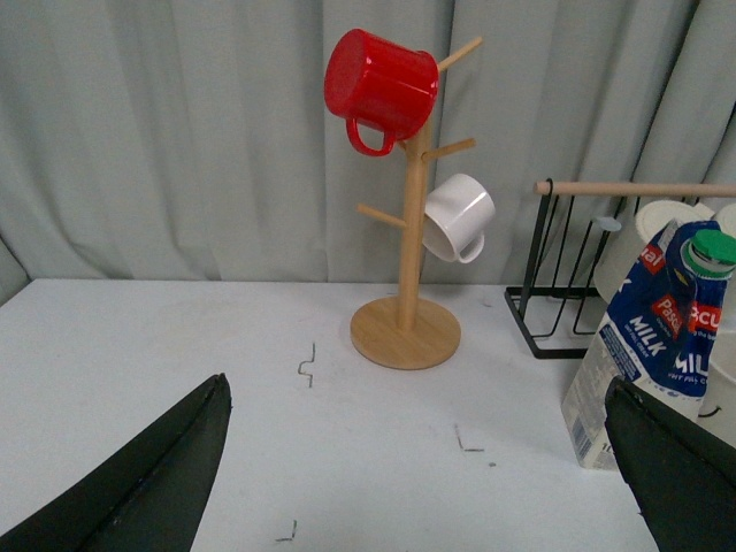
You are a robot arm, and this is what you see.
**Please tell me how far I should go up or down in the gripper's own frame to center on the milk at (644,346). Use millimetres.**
Down 138 mm.

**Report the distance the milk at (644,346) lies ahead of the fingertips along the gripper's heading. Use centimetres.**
18.8 cm.

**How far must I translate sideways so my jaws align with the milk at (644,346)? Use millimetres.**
Right 194 mm.

